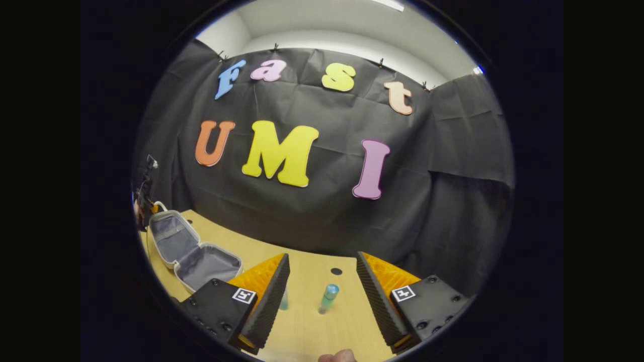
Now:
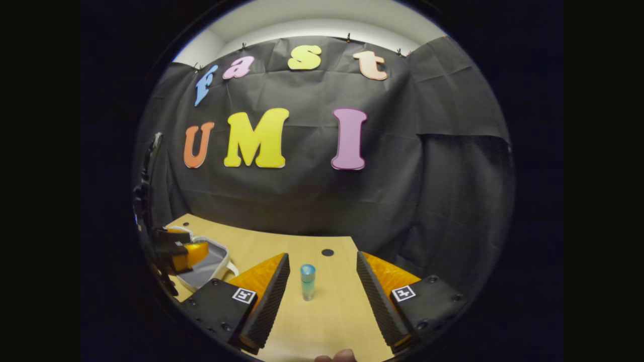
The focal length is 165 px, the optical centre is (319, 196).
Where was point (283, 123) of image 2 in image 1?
[311, 144]
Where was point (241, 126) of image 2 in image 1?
[266, 136]
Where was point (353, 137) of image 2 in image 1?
[376, 169]
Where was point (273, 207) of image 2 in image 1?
[287, 224]
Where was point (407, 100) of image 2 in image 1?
[426, 137]
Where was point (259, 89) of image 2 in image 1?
[289, 100]
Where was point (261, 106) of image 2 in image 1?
[290, 119]
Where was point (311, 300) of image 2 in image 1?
[322, 315]
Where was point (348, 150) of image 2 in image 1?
[369, 181]
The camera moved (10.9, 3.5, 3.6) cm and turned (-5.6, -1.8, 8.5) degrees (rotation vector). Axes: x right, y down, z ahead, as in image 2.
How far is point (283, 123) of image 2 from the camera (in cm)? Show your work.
Same point in image 1: (311, 144)
Lens distortion: too large to triangulate
Depth ≈ 70.8 cm
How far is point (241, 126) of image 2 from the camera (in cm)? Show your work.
Same point in image 1: (266, 136)
Lens distortion: too large to triangulate
Depth ≈ 70.6 cm
